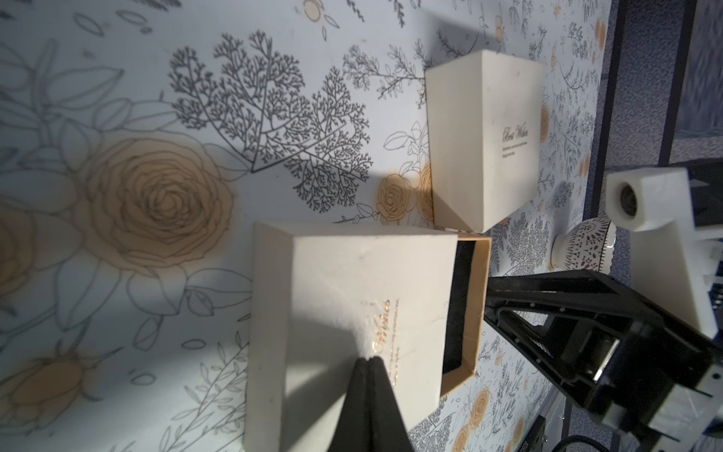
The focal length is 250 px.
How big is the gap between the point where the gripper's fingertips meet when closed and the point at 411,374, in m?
0.04

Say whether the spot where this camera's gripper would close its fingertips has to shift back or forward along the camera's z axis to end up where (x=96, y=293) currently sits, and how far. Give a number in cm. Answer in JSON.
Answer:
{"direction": "back", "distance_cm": 2.1}

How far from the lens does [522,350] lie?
0.17 meters

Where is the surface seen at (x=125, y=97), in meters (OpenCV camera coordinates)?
(-0.070, -0.035, 0.074)

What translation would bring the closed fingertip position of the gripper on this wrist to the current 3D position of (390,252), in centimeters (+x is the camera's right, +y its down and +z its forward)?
(1.0, -4.0, 0.3)

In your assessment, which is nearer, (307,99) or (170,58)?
(170,58)

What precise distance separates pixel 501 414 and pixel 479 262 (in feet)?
0.91

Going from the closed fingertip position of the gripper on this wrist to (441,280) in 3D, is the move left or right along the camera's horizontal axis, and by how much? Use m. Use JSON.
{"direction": "right", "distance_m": 0.037}

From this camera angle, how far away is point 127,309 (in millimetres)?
80

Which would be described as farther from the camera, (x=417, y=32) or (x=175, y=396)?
(x=417, y=32)

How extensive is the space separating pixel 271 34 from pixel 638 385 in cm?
24.1

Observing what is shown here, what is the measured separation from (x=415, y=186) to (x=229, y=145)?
0.11 metres

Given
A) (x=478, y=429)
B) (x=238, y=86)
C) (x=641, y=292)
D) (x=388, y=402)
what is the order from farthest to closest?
(x=478, y=429) > (x=641, y=292) > (x=238, y=86) > (x=388, y=402)

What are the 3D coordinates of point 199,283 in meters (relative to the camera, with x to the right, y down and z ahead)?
(-0.060, 0.020, 0.091)

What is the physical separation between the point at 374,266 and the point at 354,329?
0.02 metres

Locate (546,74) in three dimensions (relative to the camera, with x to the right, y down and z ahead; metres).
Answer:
(0.205, -0.158, 0.285)

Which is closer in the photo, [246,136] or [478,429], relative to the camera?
[246,136]

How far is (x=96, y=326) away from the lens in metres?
0.08

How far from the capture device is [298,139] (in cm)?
10.9

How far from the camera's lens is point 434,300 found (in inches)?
4.81

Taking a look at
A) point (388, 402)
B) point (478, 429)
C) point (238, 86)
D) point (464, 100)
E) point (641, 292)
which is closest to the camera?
point (388, 402)

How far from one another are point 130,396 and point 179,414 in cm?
1.8

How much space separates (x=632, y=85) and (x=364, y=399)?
2.344 feet

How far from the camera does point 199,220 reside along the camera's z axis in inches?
3.52

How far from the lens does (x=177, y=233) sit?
0.09m

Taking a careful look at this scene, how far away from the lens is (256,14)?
0.09m

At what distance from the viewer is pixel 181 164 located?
8.4 centimetres
